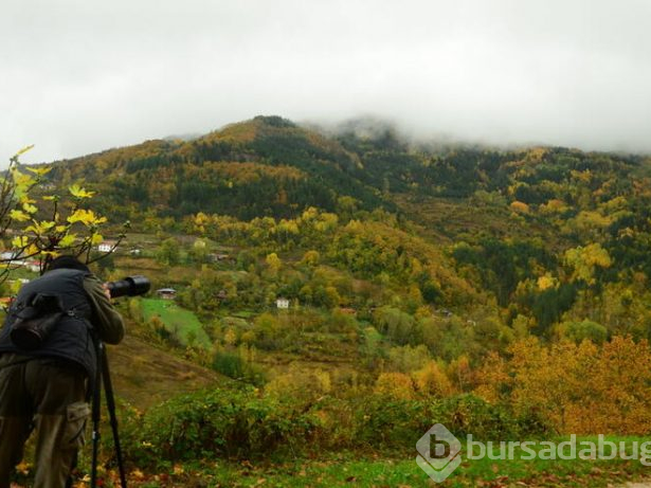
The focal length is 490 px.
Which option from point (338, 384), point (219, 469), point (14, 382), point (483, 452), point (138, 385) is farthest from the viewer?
point (338, 384)

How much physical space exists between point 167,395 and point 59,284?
933cm

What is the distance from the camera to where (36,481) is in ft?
11.7

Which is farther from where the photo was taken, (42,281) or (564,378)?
(564,378)

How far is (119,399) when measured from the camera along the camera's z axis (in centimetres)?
845

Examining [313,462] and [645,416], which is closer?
[313,462]

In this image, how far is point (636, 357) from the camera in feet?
126

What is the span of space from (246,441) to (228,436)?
37 cm

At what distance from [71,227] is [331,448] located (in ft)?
26.5

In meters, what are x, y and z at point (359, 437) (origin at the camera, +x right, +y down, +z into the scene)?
(0.79, 4.51, 11.39)

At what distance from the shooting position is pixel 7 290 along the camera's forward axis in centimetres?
552

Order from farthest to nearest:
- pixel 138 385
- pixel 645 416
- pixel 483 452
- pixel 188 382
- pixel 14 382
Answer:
pixel 645 416 > pixel 188 382 > pixel 138 385 > pixel 483 452 > pixel 14 382

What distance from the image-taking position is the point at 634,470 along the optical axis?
9.46m

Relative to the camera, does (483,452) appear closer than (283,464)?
No

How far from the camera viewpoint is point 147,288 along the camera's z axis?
15.7 ft

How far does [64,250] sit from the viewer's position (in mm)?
4656

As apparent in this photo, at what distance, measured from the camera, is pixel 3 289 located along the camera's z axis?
18.1 feet

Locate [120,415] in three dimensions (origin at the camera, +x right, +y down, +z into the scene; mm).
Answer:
(-3432, 2870, 8277)

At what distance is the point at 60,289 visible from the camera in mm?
3798

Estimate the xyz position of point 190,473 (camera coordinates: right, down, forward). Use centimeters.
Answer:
(-206, 350, 751)

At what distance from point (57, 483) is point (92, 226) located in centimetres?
200

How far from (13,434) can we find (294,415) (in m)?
6.83

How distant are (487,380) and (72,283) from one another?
182 ft
